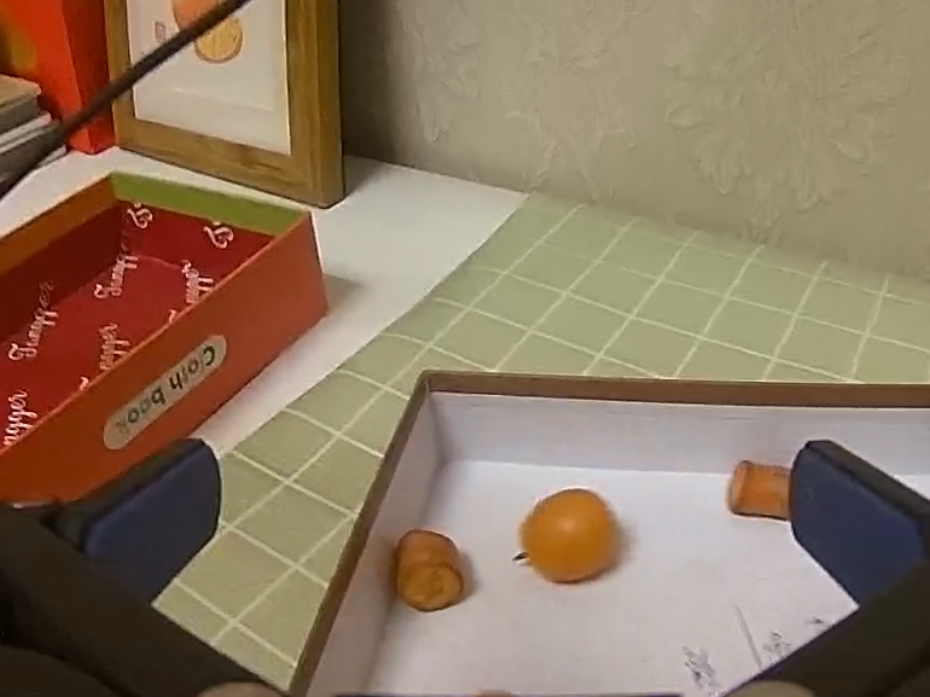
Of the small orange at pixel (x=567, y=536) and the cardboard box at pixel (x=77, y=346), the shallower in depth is the small orange.
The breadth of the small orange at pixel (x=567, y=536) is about 0.033 metres.
